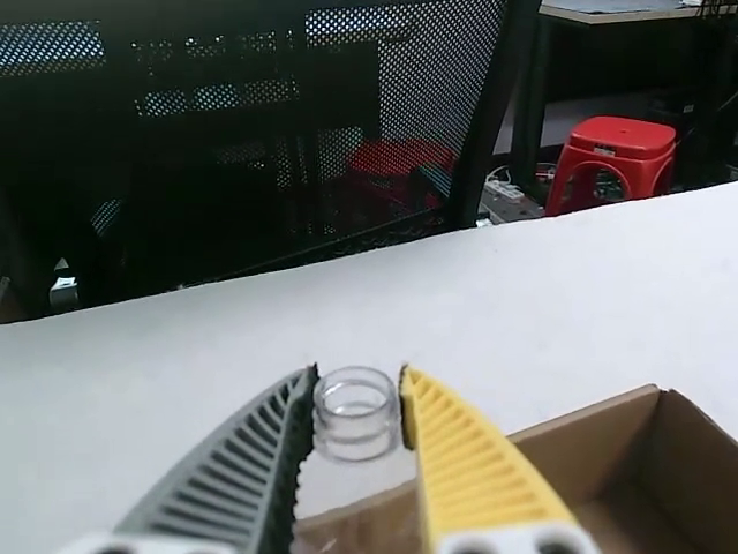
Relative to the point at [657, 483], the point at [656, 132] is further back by 129.0 centimetres.
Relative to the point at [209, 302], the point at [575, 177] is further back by 120.5 centimetres.
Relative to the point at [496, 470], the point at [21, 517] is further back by 13.4 centimetres.
